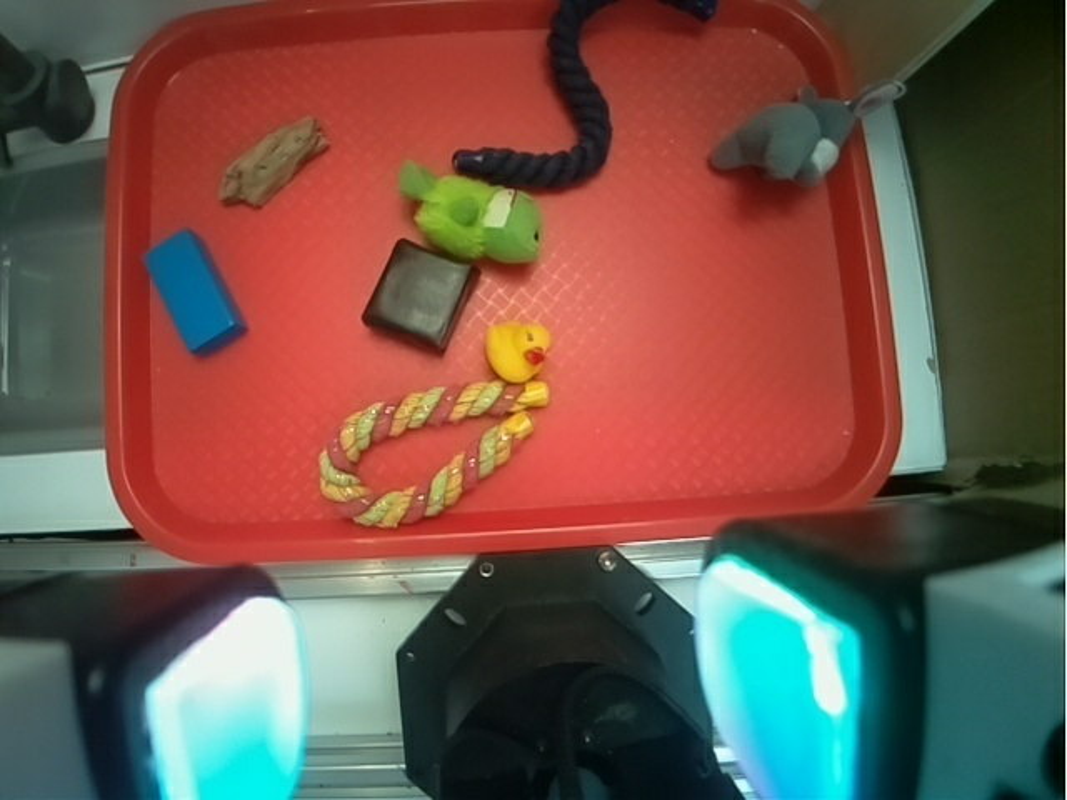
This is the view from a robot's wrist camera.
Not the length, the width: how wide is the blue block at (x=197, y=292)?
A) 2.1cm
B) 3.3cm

B

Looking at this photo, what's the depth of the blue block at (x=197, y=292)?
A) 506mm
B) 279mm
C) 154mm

B

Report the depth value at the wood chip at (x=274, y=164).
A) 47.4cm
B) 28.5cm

B

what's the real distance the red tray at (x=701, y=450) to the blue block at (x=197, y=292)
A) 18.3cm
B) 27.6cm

B

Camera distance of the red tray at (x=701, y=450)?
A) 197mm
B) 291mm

B

